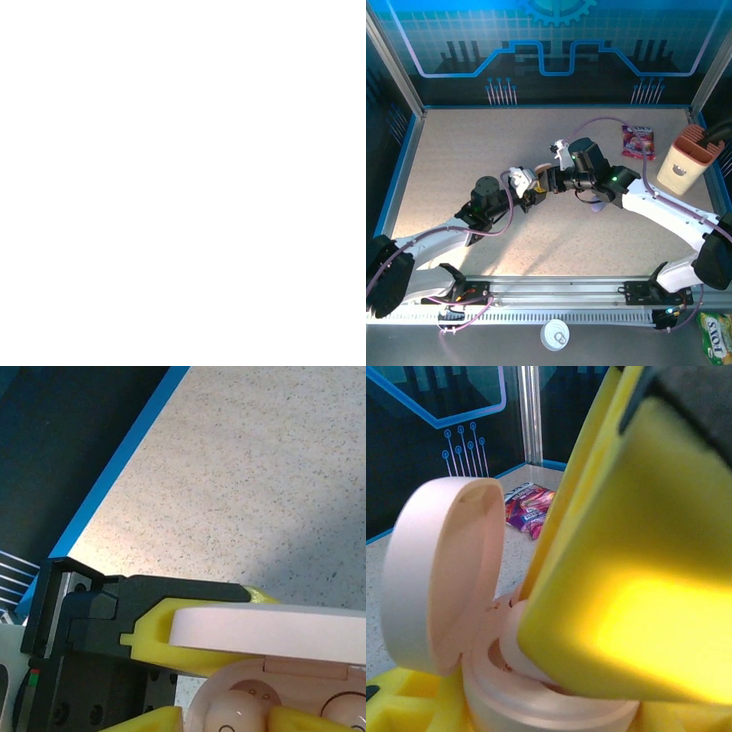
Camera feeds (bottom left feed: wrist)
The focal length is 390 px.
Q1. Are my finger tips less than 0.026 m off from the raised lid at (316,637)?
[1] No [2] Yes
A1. [1] No

